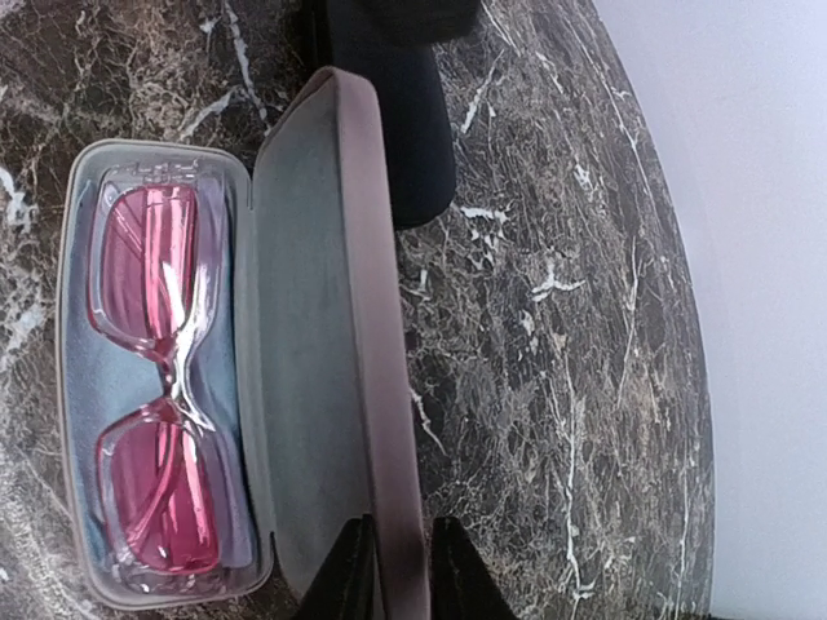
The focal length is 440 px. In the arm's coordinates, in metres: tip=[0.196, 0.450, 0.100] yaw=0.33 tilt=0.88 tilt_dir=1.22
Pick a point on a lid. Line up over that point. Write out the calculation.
Lid: pixel (319, 345)
Where the gripper would land: (403, 535)
Error right in the picture ~ -0.012 m
Error up in the picture ~ 0.046 m
Picture right, in the arm's axes = (cos(yaw), sin(yaw)) = (cos(0.33), sin(0.33)) = (0.946, 0.324)
Picture up, in the arm's axes = (-sin(yaw), cos(yaw)) = (-0.324, 0.946)
Move = error right * picture right + error up * picture up = -0.012 * (0.946, 0.324) + 0.046 * (-0.324, 0.946) = (-0.026, 0.040) m
Target = tip + move = (0.196, 0.450) + (-0.026, 0.040) = (0.170, 0.490) m
Length of the move = sqrt((-0.026)**2 + 0.040**2) = 0.048 m
Lined up already (within 0.02 m)? 0.048 >= 0.02, so no
